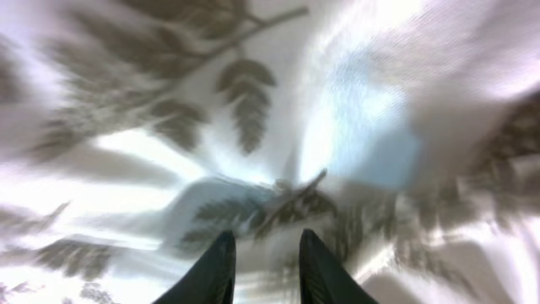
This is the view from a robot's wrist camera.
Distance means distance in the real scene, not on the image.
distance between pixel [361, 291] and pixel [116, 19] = 88 mm
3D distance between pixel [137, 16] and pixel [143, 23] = 2 mm
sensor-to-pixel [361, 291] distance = 57 mm
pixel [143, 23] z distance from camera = 71 mm
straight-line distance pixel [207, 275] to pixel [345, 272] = 33 mm
